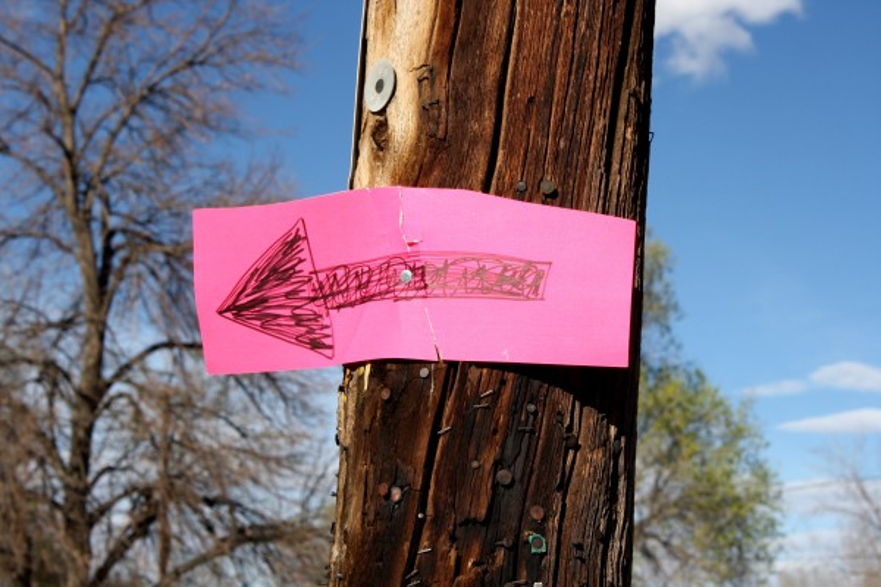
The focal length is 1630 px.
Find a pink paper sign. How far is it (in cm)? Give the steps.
Position in the image: (410, 281)
Edges: (198, 281), (630, 281)
Size in the image = 630 - 198 = 432 px
Physical size: about 27.6 cm
Distance from the camera = focal length * physical size / size in the image = 1630 * 27.6 / 432 = 104.1 cm
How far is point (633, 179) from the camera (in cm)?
106.5
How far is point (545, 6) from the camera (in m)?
1.05
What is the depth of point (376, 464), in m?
1.01
